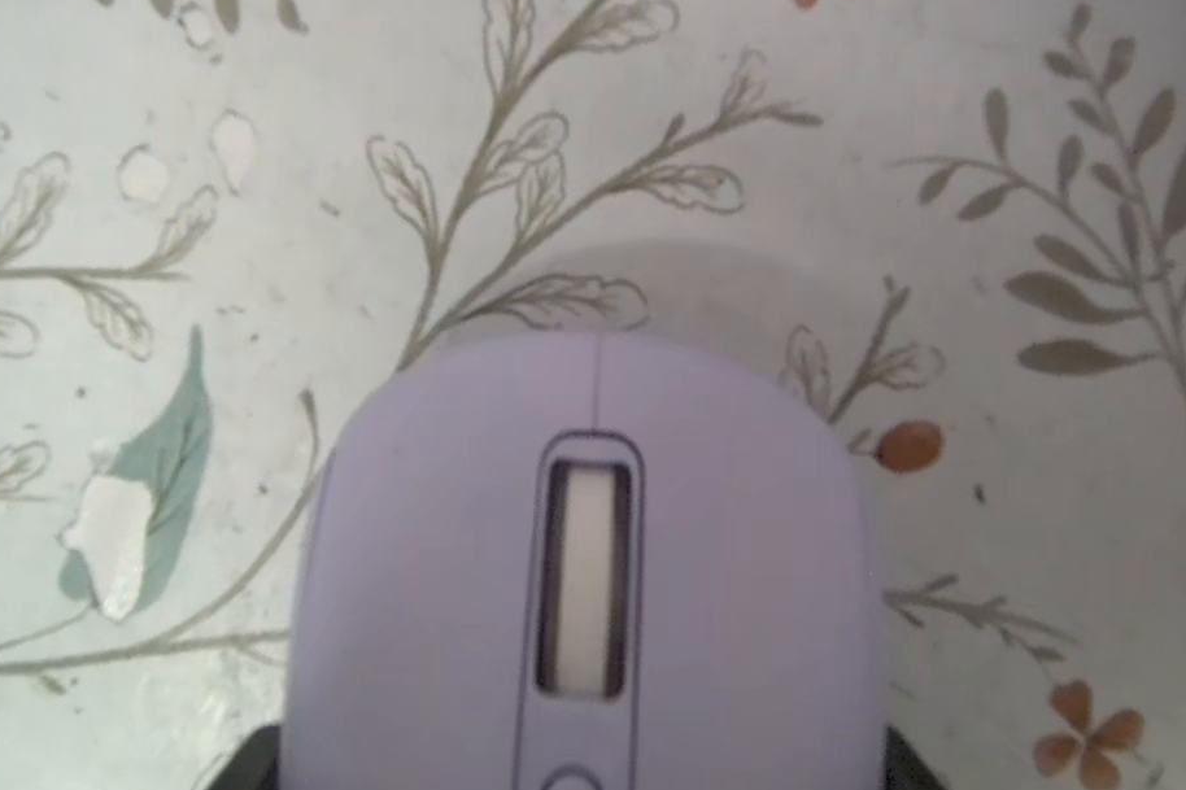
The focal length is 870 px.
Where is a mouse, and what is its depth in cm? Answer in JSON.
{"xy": [580, 778], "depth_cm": 7.7}
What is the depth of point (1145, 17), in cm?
10.4
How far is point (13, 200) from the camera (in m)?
0.111
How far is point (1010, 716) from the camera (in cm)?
10.6
